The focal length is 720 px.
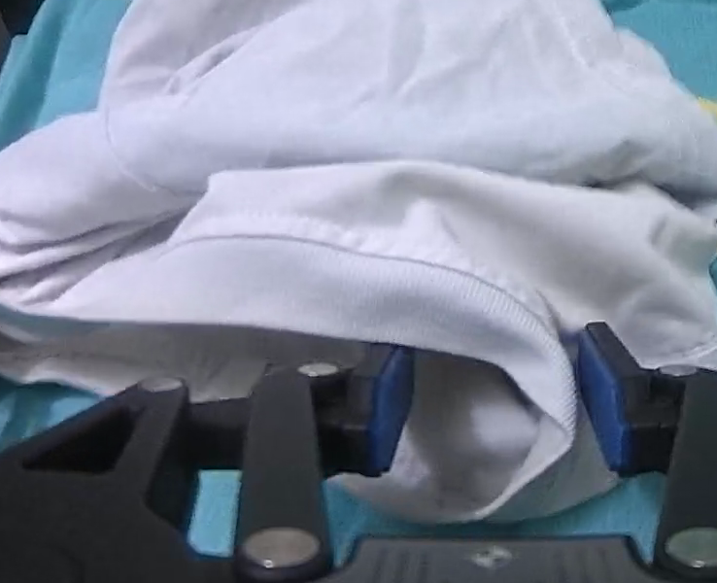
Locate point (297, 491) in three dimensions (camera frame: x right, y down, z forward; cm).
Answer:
(-0.7, 2.1, 7.3)

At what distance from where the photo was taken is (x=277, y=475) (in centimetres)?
7.5

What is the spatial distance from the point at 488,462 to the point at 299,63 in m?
0.109

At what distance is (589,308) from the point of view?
149 mm

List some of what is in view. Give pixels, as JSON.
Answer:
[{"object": "crumpled white garment", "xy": [377, 32]}]

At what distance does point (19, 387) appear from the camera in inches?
8.23

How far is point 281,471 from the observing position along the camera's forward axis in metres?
0.076

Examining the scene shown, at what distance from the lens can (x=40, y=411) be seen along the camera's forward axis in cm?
20.4

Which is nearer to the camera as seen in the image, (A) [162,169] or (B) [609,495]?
(B) [609,495]

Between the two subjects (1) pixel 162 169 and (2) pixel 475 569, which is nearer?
(2) pixel 475 569

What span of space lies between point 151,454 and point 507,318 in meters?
0.075

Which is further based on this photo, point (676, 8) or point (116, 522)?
point (676, 8)

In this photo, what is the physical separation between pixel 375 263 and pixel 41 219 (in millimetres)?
111

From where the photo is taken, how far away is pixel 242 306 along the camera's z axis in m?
0.147

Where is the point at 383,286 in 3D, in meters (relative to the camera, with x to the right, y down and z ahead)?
(0.005, -0.001, 0.136)

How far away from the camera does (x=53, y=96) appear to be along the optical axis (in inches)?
14.31

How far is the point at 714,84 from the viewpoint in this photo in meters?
0.234
